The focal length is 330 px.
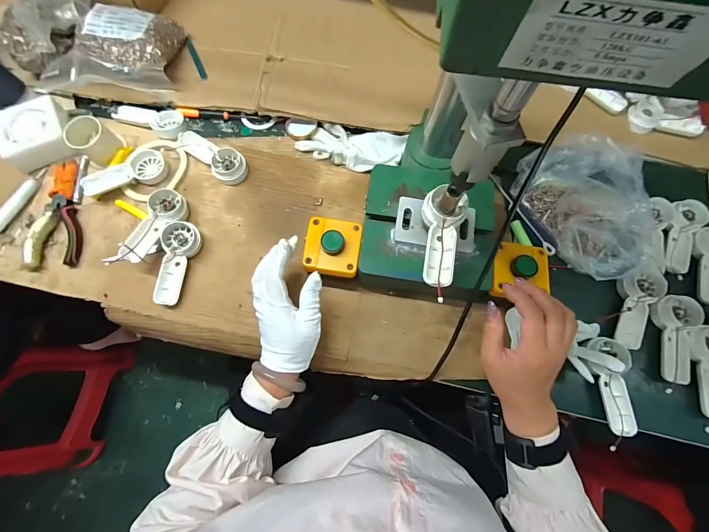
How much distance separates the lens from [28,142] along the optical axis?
0.475 m

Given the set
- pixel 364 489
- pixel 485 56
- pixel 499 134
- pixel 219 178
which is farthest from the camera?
pixel 219 178

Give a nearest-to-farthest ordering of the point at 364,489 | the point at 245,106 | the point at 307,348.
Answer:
the point at 364,489, the point at 307,348, the point at 245,106

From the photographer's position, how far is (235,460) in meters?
0.362

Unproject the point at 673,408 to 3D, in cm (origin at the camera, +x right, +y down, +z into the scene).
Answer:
(39.9, 17.8, 41.3)

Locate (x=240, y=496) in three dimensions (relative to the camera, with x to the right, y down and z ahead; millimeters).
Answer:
(-117, 236, 339)

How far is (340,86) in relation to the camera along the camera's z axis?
530 mm

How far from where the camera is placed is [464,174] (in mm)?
276

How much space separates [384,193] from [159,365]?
101.8cm

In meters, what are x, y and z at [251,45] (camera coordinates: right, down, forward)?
(-0.174, -0.372, 0.558)

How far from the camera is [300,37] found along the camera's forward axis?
0.568m

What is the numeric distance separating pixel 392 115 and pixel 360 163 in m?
0.099

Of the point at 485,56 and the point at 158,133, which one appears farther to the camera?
the point at 158,133

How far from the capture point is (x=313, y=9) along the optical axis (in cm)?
59.1

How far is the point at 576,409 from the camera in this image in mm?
426

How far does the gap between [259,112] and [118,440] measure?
3.525 ft

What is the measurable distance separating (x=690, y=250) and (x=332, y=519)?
22.53 inches

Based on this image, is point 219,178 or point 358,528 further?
point 219,178

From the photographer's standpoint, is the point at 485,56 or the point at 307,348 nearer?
the point at 485,56

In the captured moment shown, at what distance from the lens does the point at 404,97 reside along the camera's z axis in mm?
520

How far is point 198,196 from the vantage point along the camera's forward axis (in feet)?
1.587

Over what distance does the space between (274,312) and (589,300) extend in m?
0.416

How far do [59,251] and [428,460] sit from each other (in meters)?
0.556
